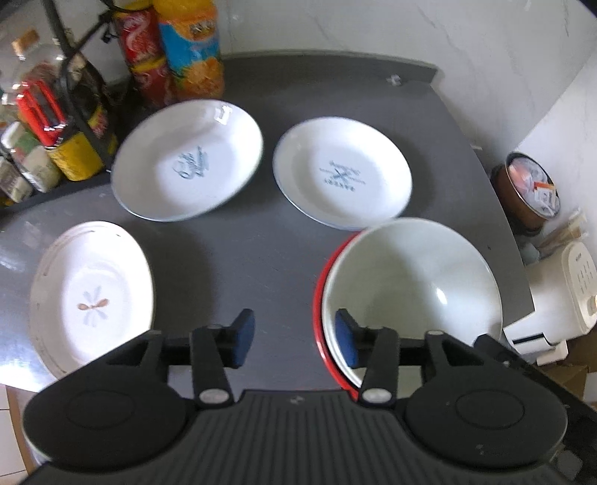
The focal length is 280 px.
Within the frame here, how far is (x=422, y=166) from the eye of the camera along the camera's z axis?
14.47 inches

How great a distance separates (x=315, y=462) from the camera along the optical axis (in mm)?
39

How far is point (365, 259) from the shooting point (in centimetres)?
21.7

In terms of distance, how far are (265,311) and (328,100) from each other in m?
0.34

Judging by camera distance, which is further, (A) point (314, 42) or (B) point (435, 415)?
(A) point (314, 42)

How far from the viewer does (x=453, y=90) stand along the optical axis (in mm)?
498

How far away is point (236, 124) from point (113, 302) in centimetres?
27.1

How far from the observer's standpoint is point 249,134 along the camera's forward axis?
0.33 metres

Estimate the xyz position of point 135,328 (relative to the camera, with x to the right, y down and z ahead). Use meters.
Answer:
(-0.168, 0.084, 0.246)

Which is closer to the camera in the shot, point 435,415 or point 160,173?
point 435,415

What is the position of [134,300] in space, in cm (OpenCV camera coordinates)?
(-17.2, 5.6, 25.7)

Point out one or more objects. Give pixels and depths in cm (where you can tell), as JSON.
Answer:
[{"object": "white bowl", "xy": [410, 283]}, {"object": "plates", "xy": [186, 163], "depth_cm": 33.4}]

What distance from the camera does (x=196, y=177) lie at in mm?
327

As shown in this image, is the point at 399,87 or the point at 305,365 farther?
the point at 399,87

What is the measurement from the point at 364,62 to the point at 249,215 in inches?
14.37

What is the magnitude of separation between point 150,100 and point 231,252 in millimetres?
295

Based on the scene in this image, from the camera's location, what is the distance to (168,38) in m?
0.25

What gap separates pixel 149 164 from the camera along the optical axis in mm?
326
